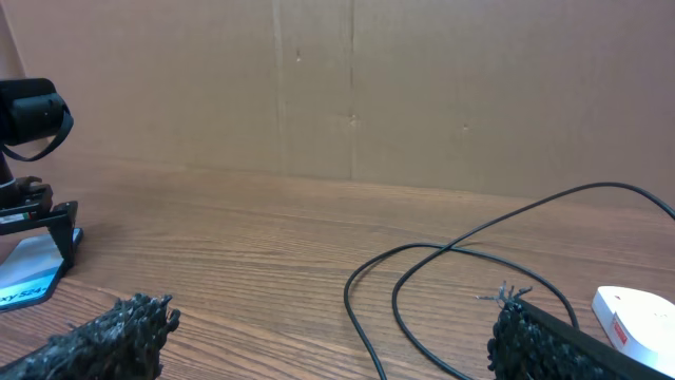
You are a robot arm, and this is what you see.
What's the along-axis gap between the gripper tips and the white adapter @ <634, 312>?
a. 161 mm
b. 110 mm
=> a
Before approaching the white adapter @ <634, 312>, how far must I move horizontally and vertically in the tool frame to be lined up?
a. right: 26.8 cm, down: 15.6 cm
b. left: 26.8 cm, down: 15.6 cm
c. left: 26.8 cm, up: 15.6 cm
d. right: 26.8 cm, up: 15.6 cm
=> a
